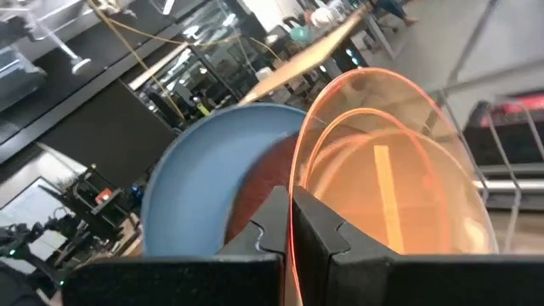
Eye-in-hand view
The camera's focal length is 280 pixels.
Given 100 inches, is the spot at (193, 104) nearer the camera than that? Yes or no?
no
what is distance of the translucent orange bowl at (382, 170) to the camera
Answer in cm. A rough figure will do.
15 centimeters
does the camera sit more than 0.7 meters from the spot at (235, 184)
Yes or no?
no
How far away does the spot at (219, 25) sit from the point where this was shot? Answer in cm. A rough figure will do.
424 centimeters
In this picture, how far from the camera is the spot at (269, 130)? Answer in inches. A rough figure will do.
13 inches
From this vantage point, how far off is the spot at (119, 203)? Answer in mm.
2517 millimeters
